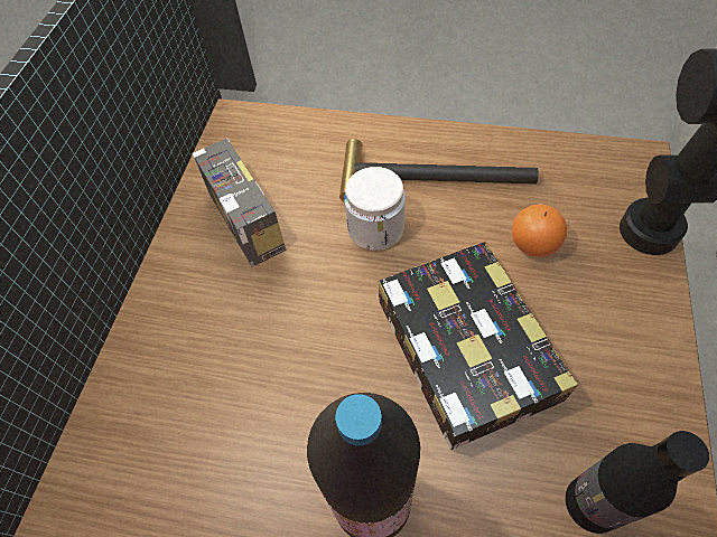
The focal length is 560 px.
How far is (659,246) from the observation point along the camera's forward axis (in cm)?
75.8

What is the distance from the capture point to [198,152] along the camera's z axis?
0.800m

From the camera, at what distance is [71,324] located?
26.57 inches

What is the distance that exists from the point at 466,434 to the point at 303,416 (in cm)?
19.9

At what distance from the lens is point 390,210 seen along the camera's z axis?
0.737m

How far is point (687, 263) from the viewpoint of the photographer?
1728 millimetres

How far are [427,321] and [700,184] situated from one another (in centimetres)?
36.7

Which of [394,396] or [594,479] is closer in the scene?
[594,479]

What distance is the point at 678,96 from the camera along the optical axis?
1.666 ft

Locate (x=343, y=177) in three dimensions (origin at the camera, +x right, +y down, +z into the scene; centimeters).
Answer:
(-2.3, -14.0, 85.6)

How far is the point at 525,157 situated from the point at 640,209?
0.193m

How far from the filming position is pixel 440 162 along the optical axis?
89.1cm

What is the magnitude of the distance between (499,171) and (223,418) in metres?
0.528

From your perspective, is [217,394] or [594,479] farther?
[217,394]

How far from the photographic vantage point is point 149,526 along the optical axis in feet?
2.047

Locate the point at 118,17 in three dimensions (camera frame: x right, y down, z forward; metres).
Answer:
(-0.296, -0.310, 0.684)

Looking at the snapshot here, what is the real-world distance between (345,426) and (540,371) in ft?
1.154

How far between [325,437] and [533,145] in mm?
667

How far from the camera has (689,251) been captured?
68.97 inches

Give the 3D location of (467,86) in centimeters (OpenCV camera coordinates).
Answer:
(43.3, -72.1, 220.6)
